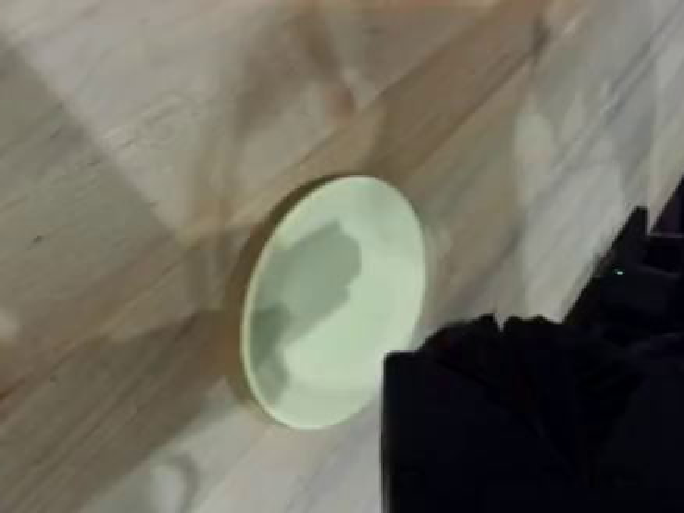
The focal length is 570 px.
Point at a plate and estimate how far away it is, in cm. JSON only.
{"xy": [336, 297], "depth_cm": 25.6}
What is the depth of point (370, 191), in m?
0.251
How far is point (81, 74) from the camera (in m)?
0.156
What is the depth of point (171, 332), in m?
0.198
